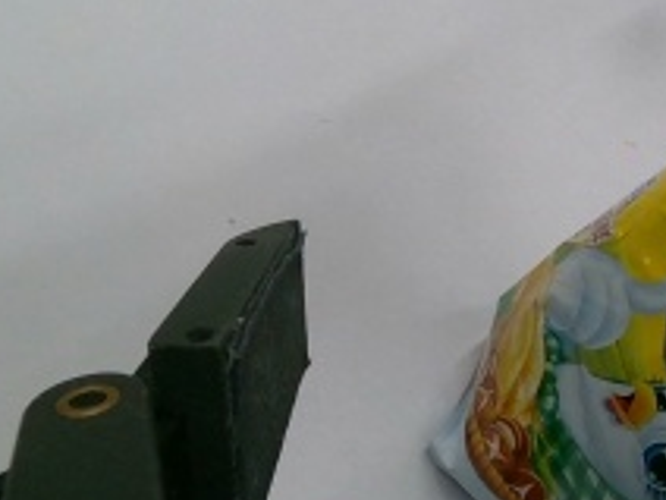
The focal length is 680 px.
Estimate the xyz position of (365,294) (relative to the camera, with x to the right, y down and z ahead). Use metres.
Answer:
(0.012, 0.015, 0.239)

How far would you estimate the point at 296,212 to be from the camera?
0.821 feet

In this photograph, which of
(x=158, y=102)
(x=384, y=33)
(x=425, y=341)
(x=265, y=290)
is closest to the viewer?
(x=265, y=290)

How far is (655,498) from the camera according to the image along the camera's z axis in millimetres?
141

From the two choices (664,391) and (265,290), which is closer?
(265,290)

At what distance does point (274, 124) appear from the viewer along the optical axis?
0.886 ft

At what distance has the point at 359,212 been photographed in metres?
0.257

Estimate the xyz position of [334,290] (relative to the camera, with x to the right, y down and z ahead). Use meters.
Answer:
(0.001, 0.014, 0.237)

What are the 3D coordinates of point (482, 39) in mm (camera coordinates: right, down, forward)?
(73, -103, 328)

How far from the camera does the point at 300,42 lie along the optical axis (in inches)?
11.72

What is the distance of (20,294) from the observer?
0.214 m

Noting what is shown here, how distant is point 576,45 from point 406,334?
0.661ft

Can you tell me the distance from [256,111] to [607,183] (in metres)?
0.157

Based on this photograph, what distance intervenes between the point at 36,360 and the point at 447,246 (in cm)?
14.2

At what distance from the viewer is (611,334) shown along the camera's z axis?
0.156 metres

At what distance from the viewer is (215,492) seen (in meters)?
0.077

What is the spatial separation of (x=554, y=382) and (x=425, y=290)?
7.9 cm

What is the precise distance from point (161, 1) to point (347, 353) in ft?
0.550

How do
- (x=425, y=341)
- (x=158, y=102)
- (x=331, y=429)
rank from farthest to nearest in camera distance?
(x=158, y=102) > (x=425, y=341) > (x=331, y=429)

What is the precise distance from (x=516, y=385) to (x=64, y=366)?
5.05 inches

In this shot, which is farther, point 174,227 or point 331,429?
point 174,227

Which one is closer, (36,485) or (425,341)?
(36,485)

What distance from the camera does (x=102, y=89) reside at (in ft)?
0.855
